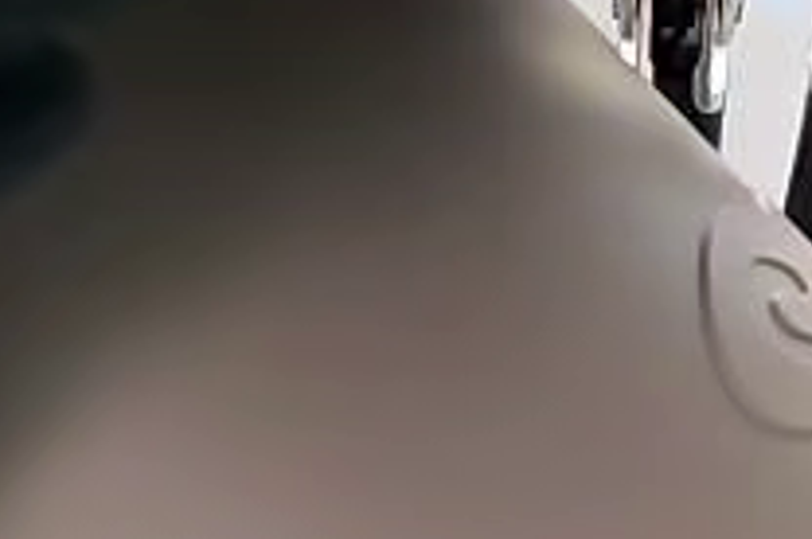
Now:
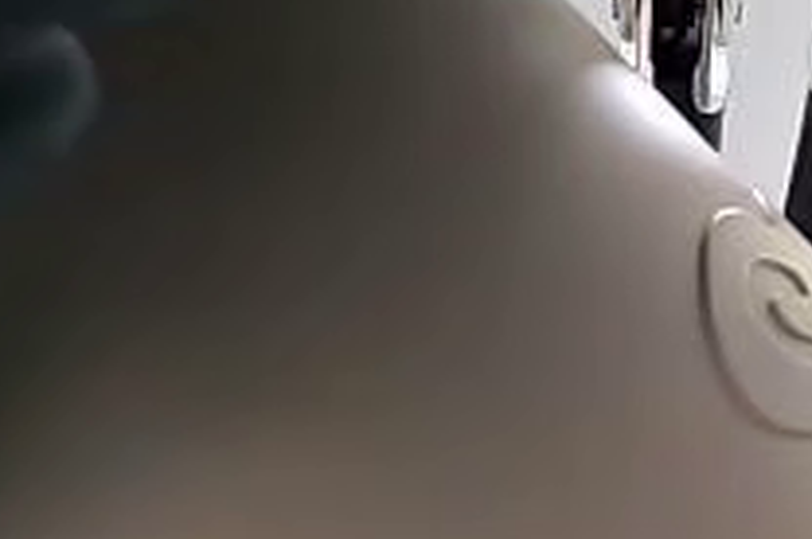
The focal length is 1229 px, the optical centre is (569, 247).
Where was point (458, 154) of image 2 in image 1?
moved
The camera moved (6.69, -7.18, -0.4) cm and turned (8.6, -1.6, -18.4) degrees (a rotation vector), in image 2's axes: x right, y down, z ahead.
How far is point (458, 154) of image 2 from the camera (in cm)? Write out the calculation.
Match in image 1: it moved, so can't triangulate
Depth ~ 8.7 cm
